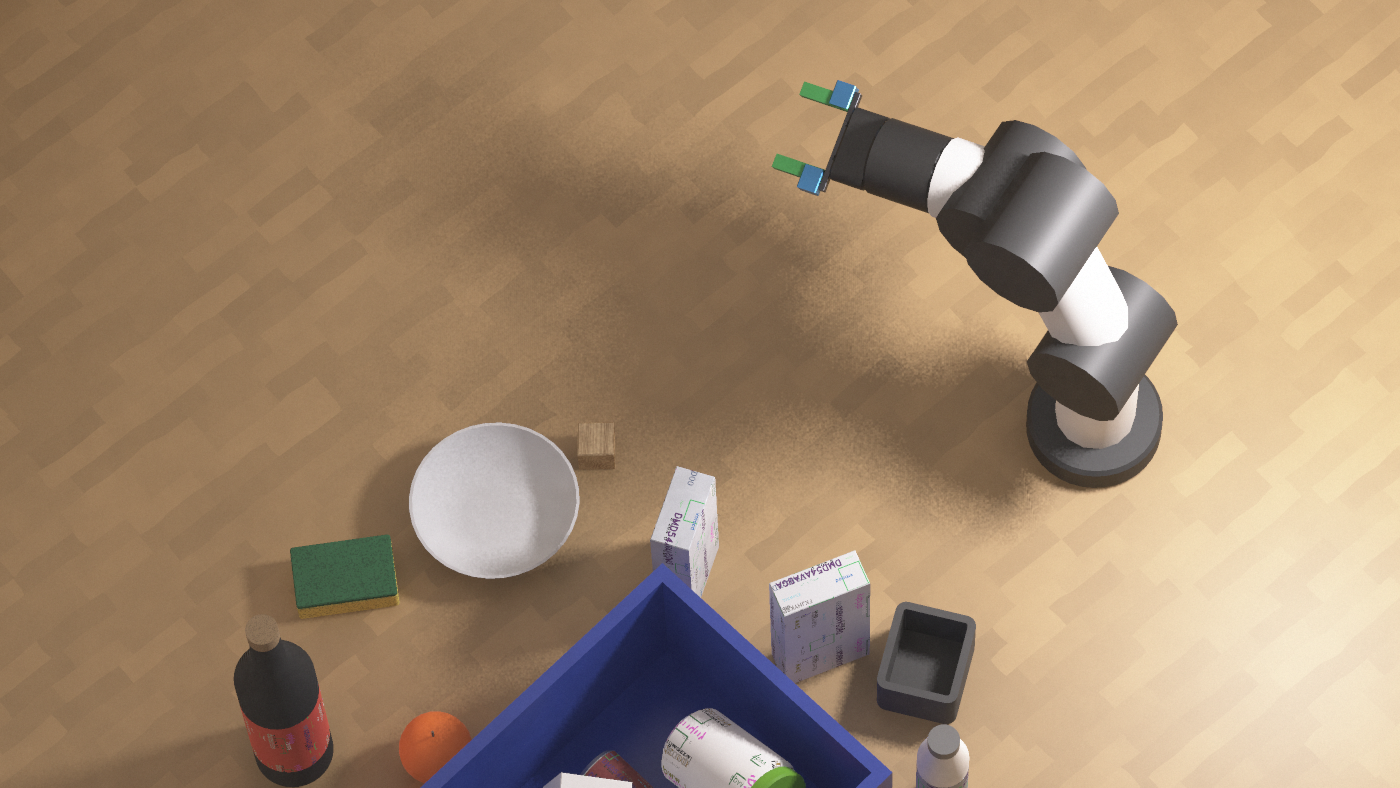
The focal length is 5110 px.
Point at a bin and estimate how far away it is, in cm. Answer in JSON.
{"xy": [926, 662], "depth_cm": 492.7}
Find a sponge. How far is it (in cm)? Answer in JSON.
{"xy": [344, 576], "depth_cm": 495.1}
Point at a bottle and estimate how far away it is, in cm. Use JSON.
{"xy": [282, 707], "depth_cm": 471.9}
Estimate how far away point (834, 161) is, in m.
4.83
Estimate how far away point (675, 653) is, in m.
4.93
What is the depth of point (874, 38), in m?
5.22
